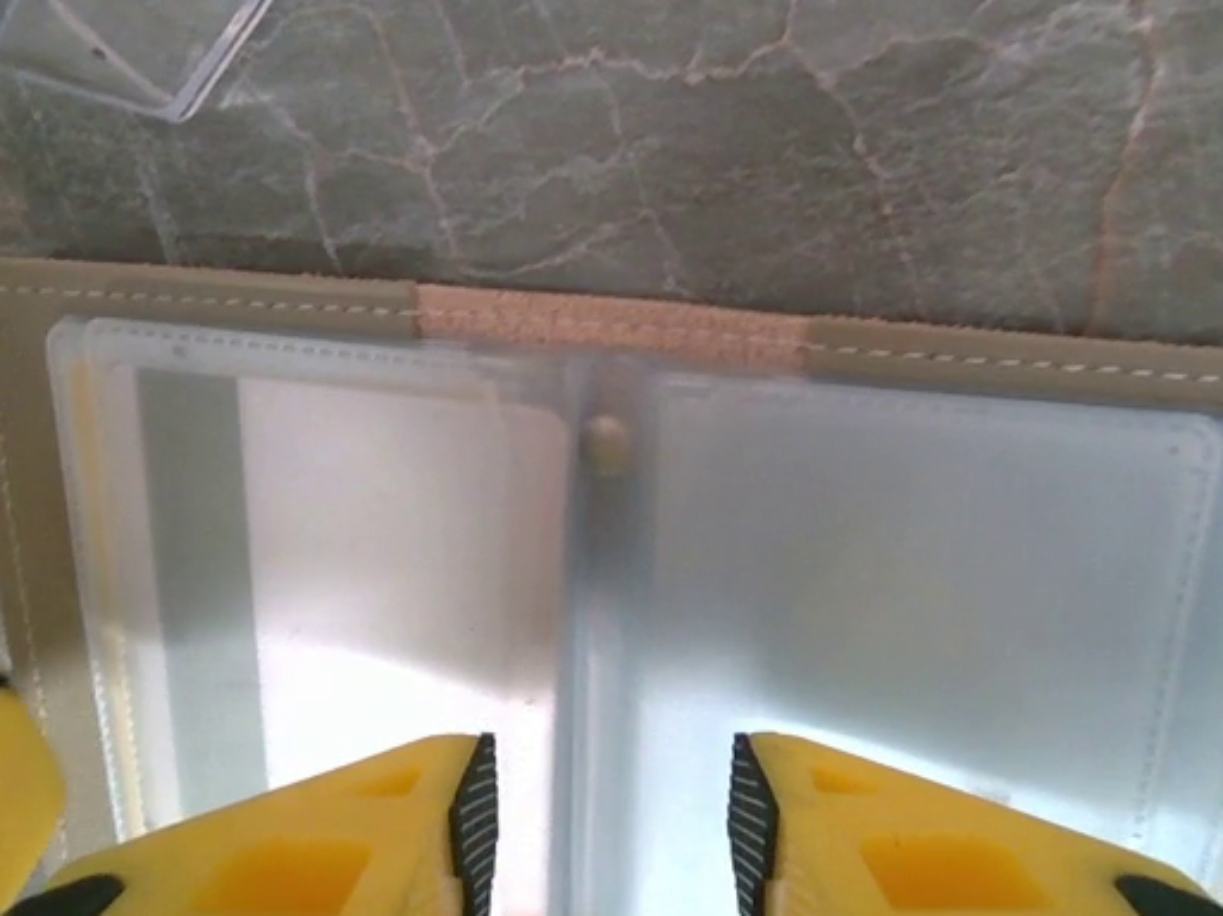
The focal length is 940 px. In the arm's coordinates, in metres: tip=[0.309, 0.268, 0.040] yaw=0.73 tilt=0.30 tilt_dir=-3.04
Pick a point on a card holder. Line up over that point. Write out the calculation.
Card holder: pixel (609, 561)
Going straight down, the gripper lands at: (647, 691)
Gap right in the picture ~ -0.004 m
Gap up in the picture ~ 0.016 m
Picture right, in the arm's axes = (cos(yaw), sin(yaw)) = (cos(0.73), sin(0.73)) = (0.745, 0.667)
Picture up, in the arm's axes = (-sin(yaw), cos(yaw)) = (-0.667, 0.745)
Move = gap right * picture right + gap up * picture up = -0.004 * (0.745, 0.667) + 0.016 * (-0.667, 0.745) = (-0.014, 0.009) m
Target = tip + move = (0.309, 0.268) + (-0.014, 0.009) = (0.295, 0.277) m
Distance to move = sqrt((-0.014)**2 + 0.009**2) = 0.017 m
Lined up before the move (within 0.02 m)? 0.017 < 0.02, so yes
